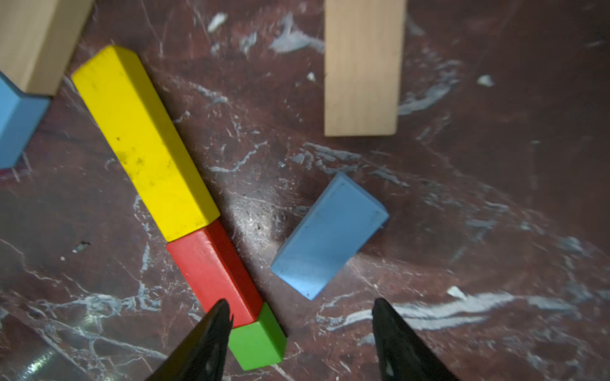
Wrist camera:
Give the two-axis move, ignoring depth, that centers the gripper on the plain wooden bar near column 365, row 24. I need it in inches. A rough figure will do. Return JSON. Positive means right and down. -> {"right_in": 1, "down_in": -4}
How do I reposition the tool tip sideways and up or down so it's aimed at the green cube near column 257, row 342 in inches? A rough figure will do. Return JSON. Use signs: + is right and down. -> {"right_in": -1, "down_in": 2}
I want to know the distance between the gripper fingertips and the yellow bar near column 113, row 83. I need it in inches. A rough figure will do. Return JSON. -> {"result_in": 5}
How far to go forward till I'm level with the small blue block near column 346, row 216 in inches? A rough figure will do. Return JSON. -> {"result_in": 1}
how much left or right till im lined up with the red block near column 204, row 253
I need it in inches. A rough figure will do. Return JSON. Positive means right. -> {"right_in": -2}
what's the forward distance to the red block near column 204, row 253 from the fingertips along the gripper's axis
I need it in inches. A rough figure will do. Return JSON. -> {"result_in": 1}
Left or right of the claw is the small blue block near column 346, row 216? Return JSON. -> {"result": "right"}
